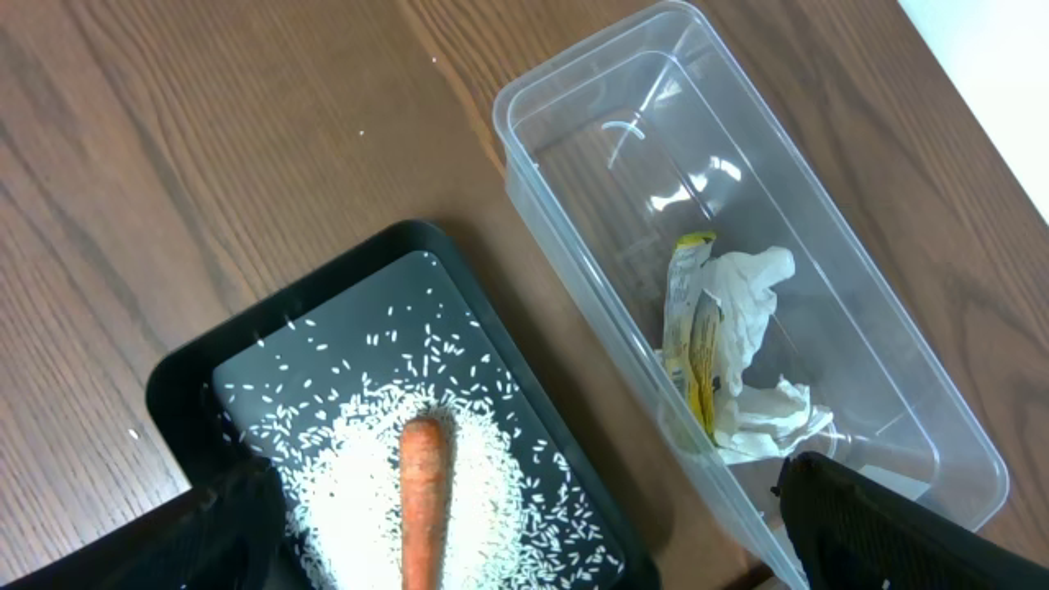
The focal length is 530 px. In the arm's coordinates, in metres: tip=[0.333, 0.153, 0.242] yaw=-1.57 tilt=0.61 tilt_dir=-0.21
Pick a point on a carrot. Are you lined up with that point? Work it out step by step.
Carrot: at (423, 444)
Where the gripper would land if lowered vertically: (468, 402)
Offset right in the picture ≈ -0.026 m
Offset up in the picture ≈ -0.023 m
Picture right, in the arm's axes = (cos(yaw), sin(yaw)) = (cos(-1.57), sin(-1.57)) = (0.001, -1.000)
Picture up, in the arm's axes = (-sin(yaw), cos(yaw)) = (1.000, 0.001)
Move = offset right × picture right + offset up × picture up = -0.026 × (0.001, -1.000) + (-0.023) × (1.000, 0.001) = (-0.023, 0.026) m
Target = tip + move = (0.333, 0.153) + (-0.023, 0.026) = (0.310, 0.179) m
Length of the move = √((-0.023)² + 0.026²) = 0.035 m
Lined up (within 0.02 m)? 0.035 ≥ 0.02, so no
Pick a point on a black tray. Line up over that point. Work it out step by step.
Black tray: at (194, 412)
Where the gripper would land if lowered vertically: (468, 402)
Offset right in the picture ≈ -0.163 m
Offset up in the picture ≈ -0.007 m
Picture right, in the arm's axes = (cos(yaw), sin(yaw)) = (cos(-1.57), sin(-1.57)) = (0.001, -1.000)
Picture up, in the arm's axes = (-sin(yaw), cos(yaw)) = (1.000, 0.001)
Move = offset right × picture right + offset up × picture up = -0.163 × (0.001, -1.000) + (-0.007) × (1.000, 0.001) = (-0.007, 0.163) m
Target = tip + move = (0.333, 0.153) + (-0.007, 0.163) = (0.326, 0.316) m
Length of the move = √((-0.007)² + 0.163²) = 0.163 m
Lined up before moving (within 0.02 m)? 0.163 ≥ 0.02, so no
